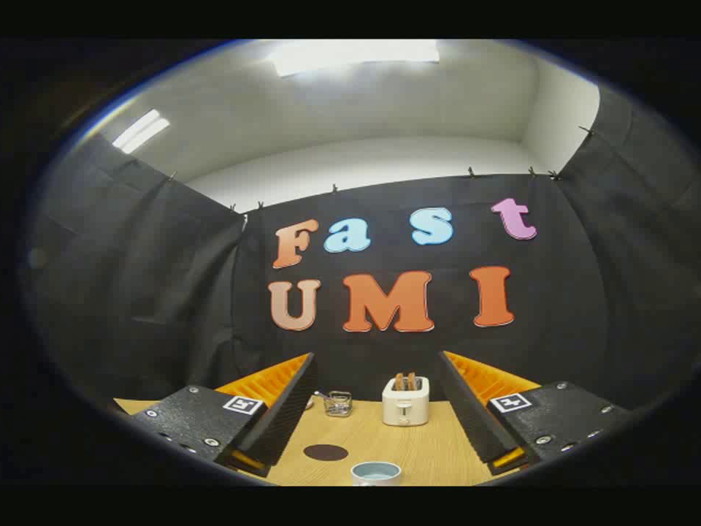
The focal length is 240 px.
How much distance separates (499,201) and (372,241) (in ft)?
2.314

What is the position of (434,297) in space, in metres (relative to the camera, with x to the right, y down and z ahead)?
(0.359, 0.169, 0.968)

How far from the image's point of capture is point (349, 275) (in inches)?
46.87

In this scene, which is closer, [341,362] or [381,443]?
[381,443]

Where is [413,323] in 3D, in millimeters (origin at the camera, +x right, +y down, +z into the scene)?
(264, 292, 957)

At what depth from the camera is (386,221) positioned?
47.66 inches

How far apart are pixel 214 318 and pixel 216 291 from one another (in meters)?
0.209

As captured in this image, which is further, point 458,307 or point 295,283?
point 295,283

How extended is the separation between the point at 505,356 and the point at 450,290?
1.367 feet

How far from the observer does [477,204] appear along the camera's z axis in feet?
3.386

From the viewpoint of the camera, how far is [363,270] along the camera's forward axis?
1.162 metres

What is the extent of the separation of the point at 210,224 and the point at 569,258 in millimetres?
2167

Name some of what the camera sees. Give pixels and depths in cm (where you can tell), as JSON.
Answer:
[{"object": "toaster", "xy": [405, 402], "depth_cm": 56.2}, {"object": "cup", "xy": [376, 473]}, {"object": "coaster", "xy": [326, 452]}, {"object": "small glass dish", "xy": [338, 403]}, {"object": "white wall", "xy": [372, 168]}]

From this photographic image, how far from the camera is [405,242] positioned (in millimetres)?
1118

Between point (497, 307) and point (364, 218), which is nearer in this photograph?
point (497, 307)

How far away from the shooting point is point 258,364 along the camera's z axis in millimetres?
1314

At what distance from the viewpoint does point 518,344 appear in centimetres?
75.9

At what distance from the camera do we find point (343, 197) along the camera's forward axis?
141.1 cm
